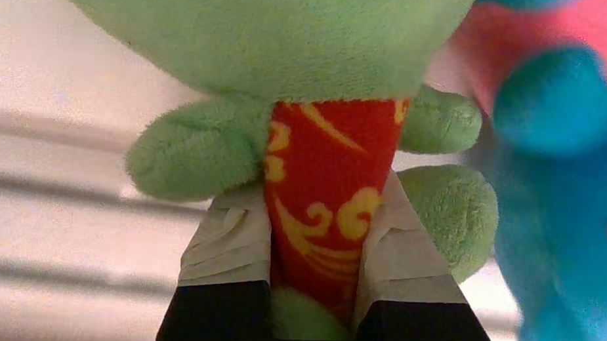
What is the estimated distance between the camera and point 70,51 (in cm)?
17.3

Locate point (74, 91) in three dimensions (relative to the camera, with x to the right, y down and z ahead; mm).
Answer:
(-102, -35, 180)

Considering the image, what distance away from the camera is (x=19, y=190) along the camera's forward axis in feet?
0.616

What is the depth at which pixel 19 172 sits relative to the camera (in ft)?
0.609

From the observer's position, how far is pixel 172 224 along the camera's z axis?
0.198m

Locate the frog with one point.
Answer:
(263, 10)

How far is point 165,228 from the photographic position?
0.648 feet

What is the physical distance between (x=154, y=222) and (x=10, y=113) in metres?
0.081

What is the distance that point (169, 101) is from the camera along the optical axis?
0.186 m

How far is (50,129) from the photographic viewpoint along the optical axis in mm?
183

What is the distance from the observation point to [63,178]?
0.613ft

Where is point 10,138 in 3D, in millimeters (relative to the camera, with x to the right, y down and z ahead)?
(-133, -15, 181)
